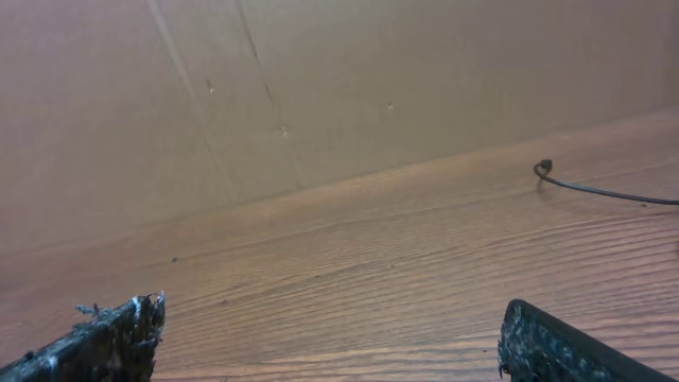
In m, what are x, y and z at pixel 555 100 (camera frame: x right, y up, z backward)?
(0.353, 0.143, -0.552)

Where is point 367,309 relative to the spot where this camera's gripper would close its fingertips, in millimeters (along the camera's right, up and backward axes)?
(31, -85, -247)

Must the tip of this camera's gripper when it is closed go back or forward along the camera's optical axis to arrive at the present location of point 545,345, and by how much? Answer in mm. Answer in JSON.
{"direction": "back", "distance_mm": 19}

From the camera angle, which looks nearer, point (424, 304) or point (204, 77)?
point (424, 304)

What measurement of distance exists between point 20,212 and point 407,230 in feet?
2.79

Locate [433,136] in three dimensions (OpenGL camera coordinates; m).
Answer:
(0.167, 0.091, -0.595)

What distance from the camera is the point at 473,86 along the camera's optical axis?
21.82 inches

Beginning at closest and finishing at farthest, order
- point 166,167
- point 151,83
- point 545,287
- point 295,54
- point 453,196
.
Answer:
point 545,287, point 453,196, point 295,54, point 151,83, point 166,167

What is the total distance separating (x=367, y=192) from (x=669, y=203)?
1.188 feet

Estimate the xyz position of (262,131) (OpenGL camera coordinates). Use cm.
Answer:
(-13.4, 10.4, -62.1)

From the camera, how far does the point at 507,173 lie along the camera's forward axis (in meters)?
0.49

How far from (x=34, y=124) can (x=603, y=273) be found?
914mm

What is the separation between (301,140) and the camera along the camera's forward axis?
2.038 feet

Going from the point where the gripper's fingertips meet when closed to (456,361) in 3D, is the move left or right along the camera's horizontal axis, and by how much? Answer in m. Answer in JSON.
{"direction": "right", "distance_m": 0.094}

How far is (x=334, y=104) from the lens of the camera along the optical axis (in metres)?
0.59

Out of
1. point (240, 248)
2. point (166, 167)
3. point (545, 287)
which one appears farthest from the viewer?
point (166, 167)

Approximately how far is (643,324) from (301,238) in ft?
1.22

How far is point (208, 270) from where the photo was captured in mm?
494

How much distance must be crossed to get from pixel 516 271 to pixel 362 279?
15.5 cm

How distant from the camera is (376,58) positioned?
0.55 meters

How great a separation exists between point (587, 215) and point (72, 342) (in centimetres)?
43.8

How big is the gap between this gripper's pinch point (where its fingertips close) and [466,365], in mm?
219

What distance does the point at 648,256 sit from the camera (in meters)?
0.30

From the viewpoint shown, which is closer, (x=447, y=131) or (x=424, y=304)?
(x=424, y=304)

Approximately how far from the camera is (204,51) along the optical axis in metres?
0.57

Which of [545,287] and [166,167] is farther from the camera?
[166,167]

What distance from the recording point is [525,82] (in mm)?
544
